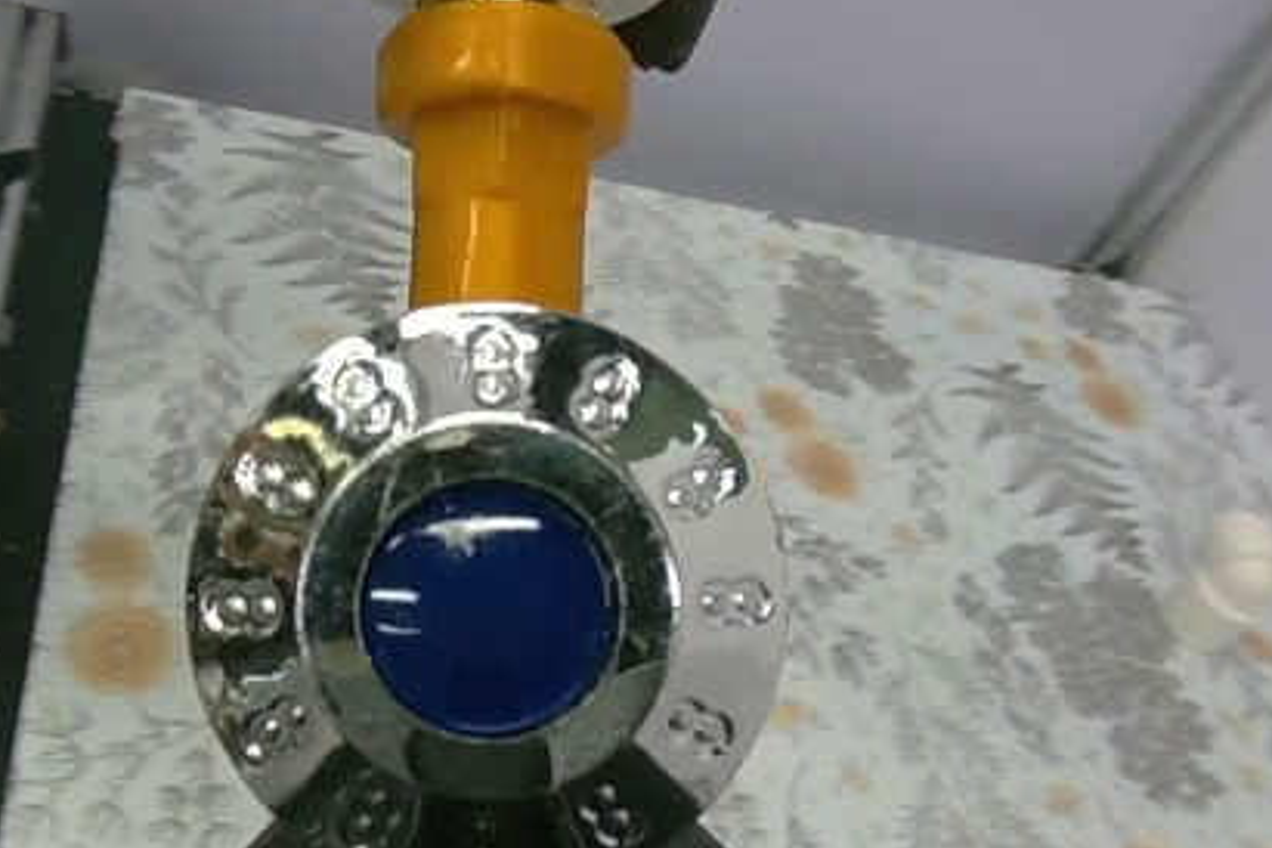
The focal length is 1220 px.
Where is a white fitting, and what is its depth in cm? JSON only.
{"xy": [1224, 595], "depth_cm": 59.0}
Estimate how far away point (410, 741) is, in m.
0.080
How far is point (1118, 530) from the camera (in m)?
0.652
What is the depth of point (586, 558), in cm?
8.1
